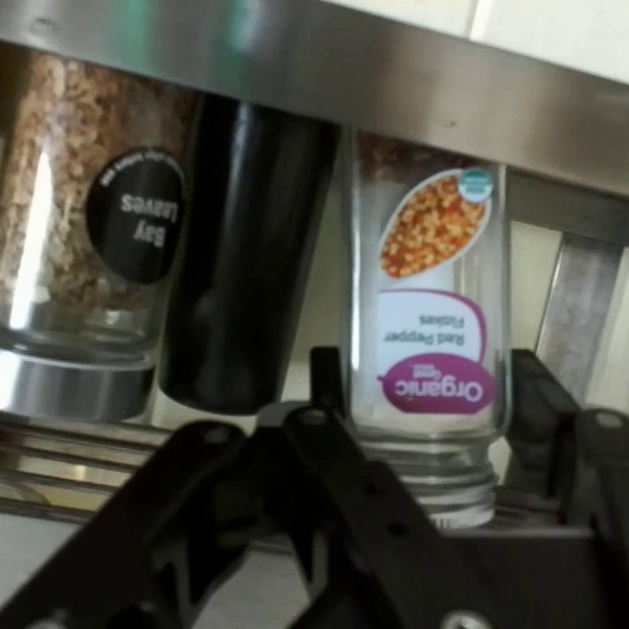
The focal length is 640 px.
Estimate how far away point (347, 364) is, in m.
0.153
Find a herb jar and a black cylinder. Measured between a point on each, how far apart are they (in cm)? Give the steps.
Herb jar: pixel (92, 193), depth: about 13.5 cm
Black cylinder: pixel (263, 147), depth: about 15.5 cm
Offset across the image: about 3.8 cm
Depth offset = 15.5 - 13.5 = 2.0 cm
Total distance = sqrt(offset across the image^2 + depth offset^2) = sqrt(3.8^2 + 2.0^2) = 4.3 cm
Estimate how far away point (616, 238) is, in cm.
23.8
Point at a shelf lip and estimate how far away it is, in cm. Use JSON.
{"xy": [309, 58], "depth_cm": 13.6}
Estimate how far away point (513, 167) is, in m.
0.147
